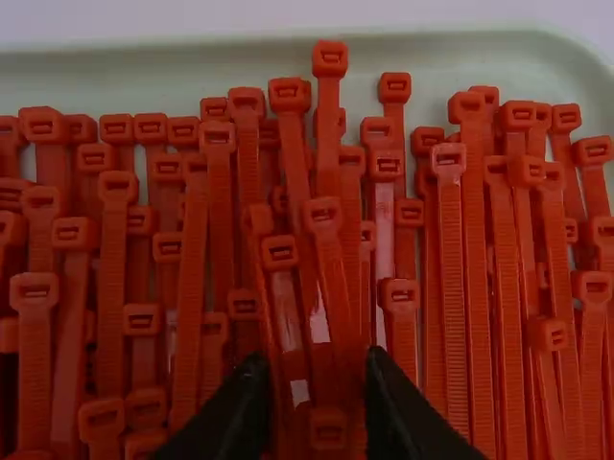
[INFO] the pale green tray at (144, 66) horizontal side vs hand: left
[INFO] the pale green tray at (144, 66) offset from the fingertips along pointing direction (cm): 4.8
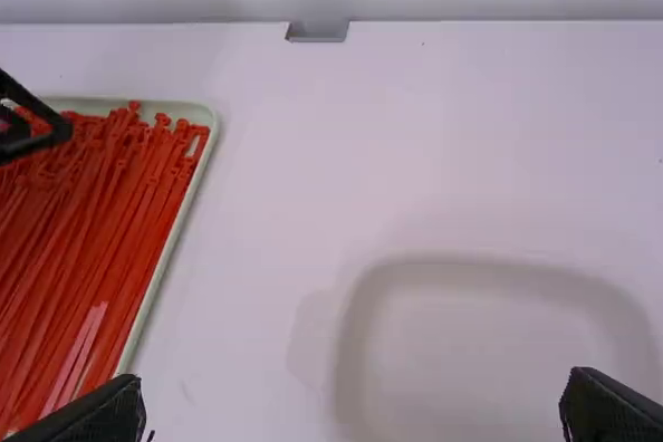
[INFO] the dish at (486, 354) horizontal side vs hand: right
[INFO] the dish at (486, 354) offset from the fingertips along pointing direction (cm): 15.5
